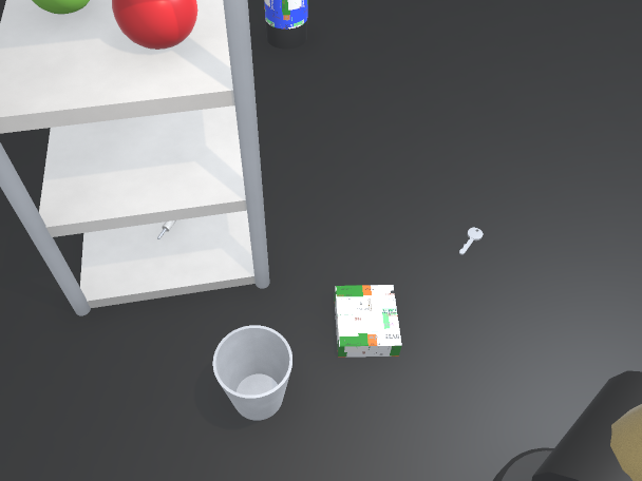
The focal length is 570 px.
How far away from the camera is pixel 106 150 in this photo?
0.635 m

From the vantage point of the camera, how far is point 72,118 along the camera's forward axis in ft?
1.548

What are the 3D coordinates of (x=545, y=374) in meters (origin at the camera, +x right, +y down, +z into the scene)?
(0.250, 0.150, 0.651)

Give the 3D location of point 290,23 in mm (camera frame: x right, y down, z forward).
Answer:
(-52, -378, 994)

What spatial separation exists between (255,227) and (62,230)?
0.197 meters

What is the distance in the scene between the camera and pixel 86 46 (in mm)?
520

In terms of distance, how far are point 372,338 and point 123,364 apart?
0.284 metres

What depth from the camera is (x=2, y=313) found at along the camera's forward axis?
67.8cm

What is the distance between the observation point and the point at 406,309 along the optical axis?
69.8 centimetres

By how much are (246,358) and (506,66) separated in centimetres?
70.9

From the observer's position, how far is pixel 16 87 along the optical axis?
481mm

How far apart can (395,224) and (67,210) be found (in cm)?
41.6

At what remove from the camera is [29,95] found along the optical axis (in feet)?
1.556

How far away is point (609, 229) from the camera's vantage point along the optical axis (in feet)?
2.578

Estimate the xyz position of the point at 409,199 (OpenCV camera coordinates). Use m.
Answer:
(0.124, -0.057, 0.810)

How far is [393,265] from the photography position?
0.739 metres
